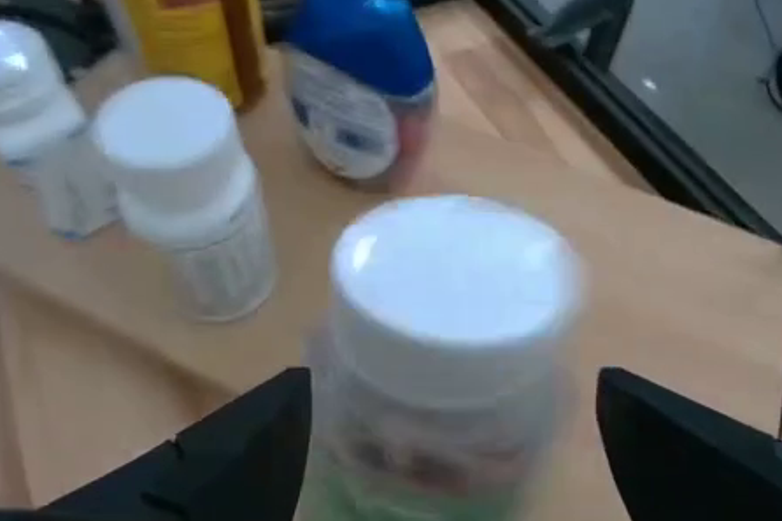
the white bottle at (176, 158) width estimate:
4.9 cm
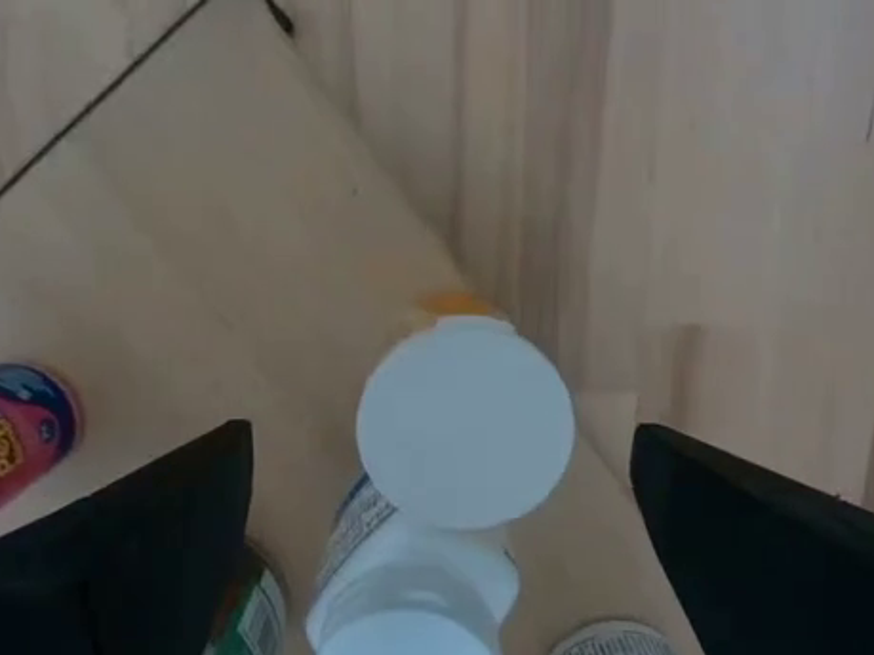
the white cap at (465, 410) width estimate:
4.4 cm
